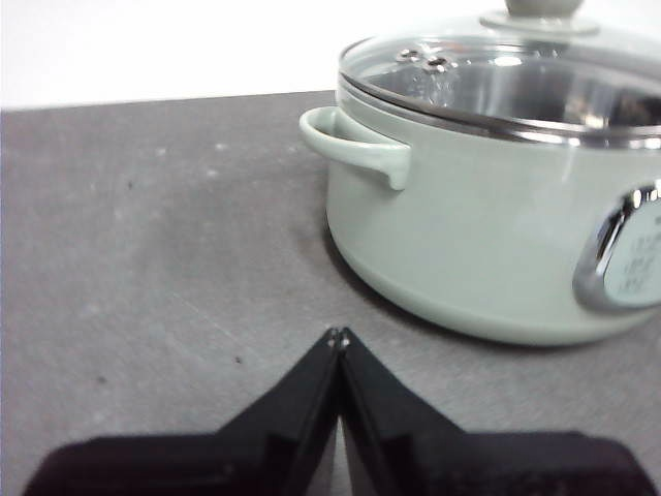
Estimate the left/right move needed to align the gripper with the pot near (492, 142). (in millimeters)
Right: 69mm
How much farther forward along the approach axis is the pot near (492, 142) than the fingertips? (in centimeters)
9.9cm
